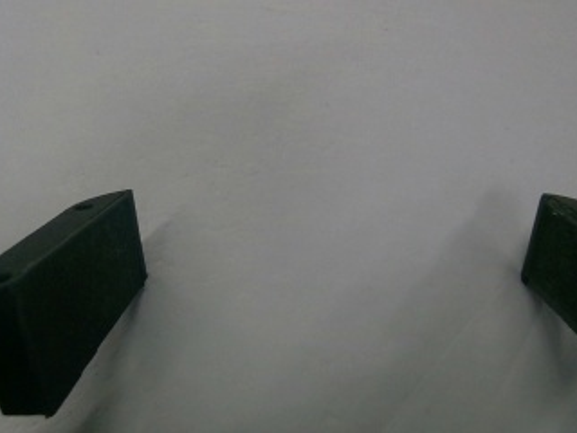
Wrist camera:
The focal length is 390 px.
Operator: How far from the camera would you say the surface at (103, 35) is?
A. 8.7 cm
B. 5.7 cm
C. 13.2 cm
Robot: C
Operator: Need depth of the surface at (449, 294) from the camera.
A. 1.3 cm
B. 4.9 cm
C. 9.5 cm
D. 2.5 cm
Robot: C
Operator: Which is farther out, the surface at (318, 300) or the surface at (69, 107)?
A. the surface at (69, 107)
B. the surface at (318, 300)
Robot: A
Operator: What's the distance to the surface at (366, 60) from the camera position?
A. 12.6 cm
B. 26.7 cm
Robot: A
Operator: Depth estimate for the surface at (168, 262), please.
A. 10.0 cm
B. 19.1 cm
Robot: A
